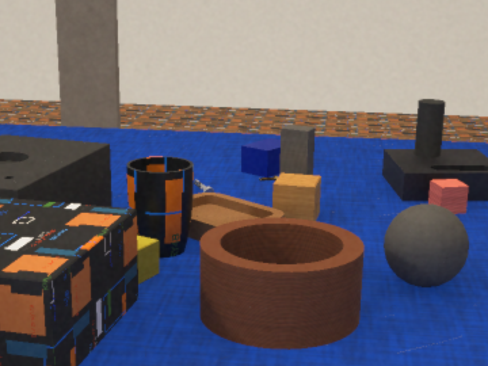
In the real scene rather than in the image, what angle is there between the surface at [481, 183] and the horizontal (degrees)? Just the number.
90
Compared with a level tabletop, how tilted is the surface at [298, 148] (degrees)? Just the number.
90
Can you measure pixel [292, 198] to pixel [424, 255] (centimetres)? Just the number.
17.4
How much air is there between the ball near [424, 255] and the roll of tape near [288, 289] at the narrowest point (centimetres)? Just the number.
3.6
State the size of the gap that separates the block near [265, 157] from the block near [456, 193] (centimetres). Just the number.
16.6
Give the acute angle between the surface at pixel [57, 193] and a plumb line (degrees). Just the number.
0
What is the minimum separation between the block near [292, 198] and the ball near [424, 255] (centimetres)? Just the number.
11.2
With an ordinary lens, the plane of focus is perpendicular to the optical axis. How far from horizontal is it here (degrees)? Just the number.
75
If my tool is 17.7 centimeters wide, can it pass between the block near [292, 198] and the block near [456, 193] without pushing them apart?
no
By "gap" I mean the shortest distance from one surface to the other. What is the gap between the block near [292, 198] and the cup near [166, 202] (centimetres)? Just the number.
8.6
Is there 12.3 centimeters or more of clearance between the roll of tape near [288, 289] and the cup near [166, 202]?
no
